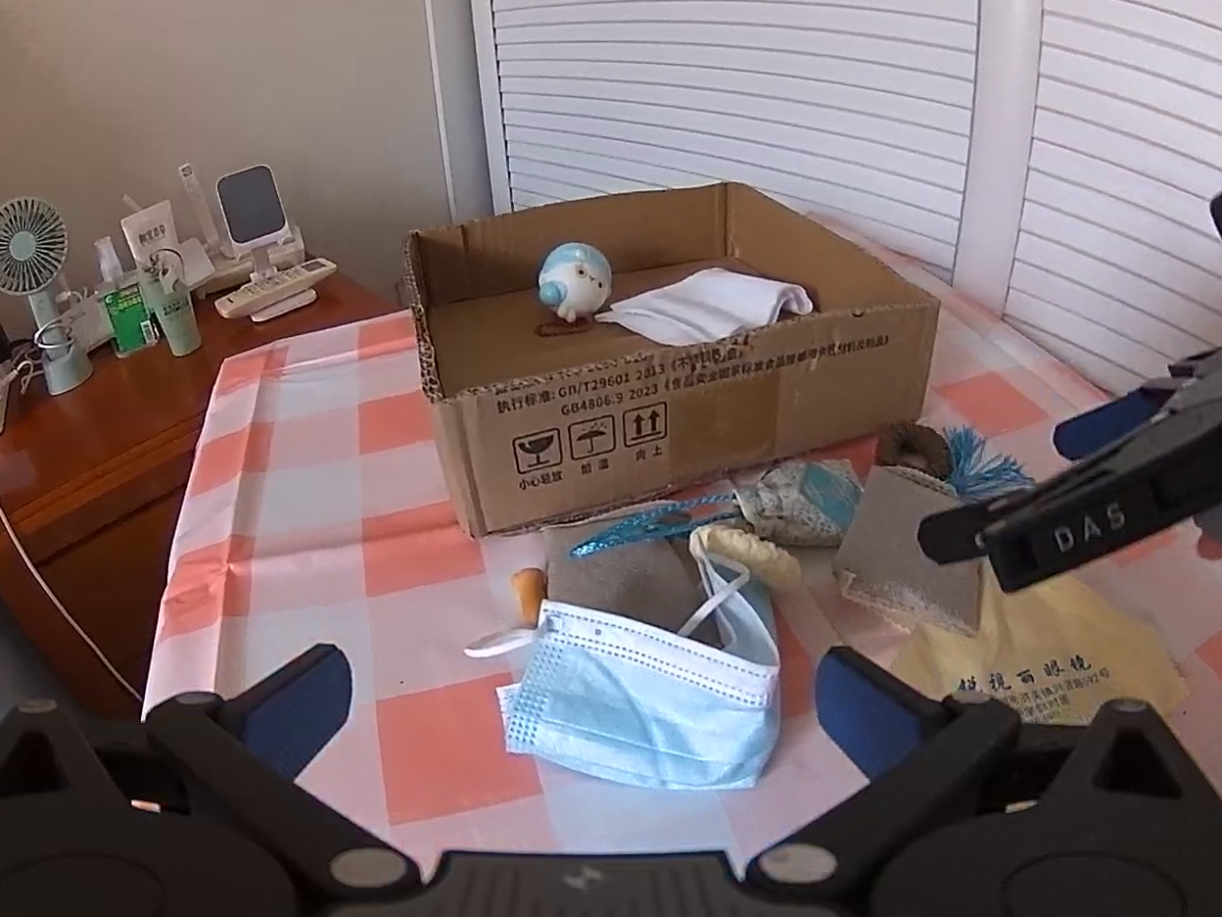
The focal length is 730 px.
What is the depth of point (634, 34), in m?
0.709
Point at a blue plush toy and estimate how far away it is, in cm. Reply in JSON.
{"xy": [576, 280], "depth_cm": 43.7}
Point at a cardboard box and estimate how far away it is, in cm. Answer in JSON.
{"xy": [670, 410], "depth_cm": 31.1}
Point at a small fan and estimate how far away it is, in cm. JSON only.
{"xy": [25, 253], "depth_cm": 54.8}
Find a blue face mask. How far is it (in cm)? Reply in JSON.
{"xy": [650, 699], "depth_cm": 22.8}
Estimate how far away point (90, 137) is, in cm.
67.4
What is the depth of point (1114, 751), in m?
0.069
